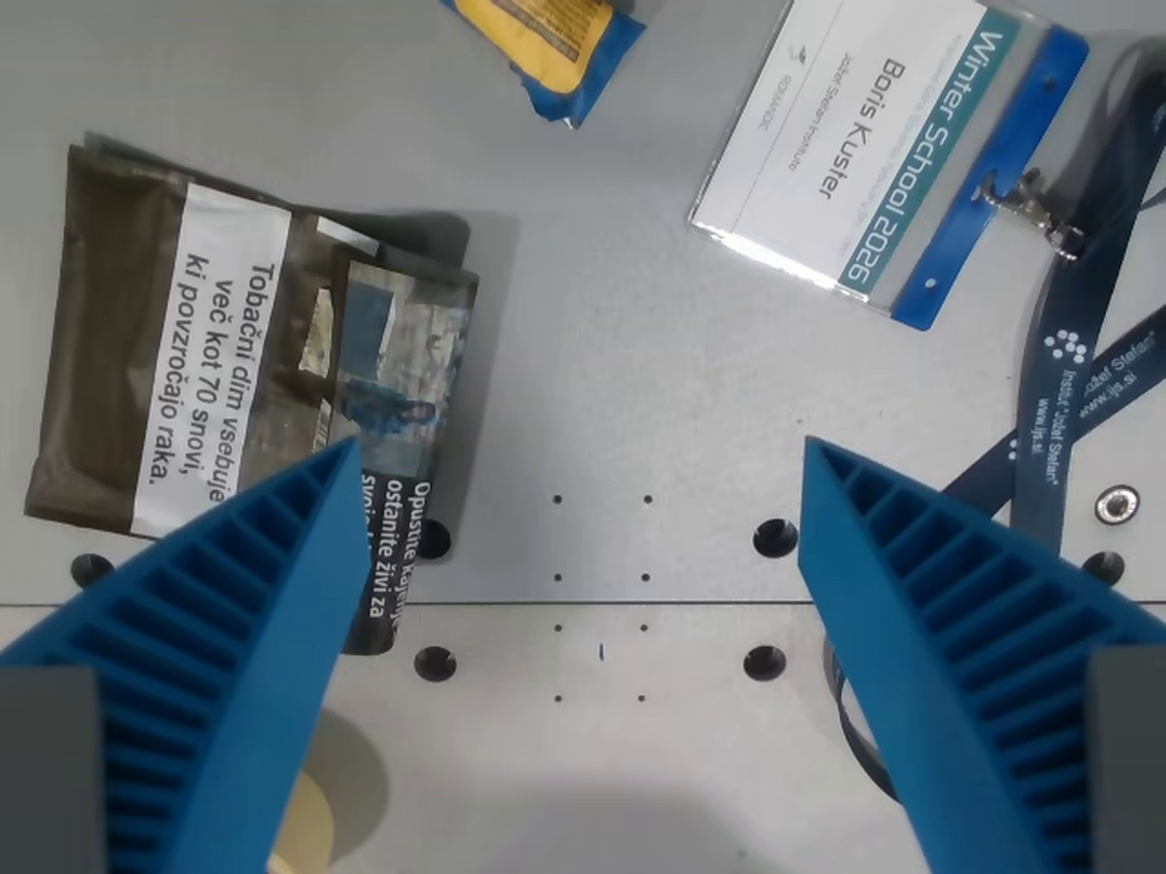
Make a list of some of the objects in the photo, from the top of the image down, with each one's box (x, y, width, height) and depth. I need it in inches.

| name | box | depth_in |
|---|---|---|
| yellow blue packet | [441, 0, 204, 127] | 13.4 |
| dark blue lanyard | [946, 73, 220, 479] | 16.3 |

